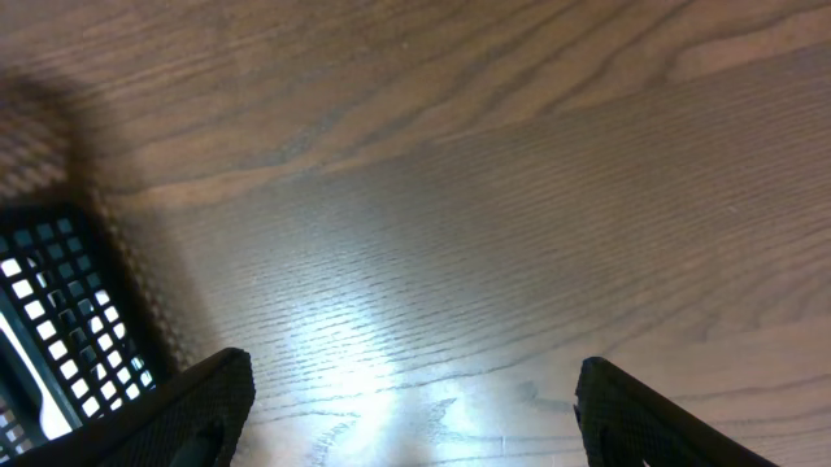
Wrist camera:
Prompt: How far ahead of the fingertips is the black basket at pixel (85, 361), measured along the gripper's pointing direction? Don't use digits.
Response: Eleven centimetres

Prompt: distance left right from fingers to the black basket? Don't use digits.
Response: Nineteen centimetres left

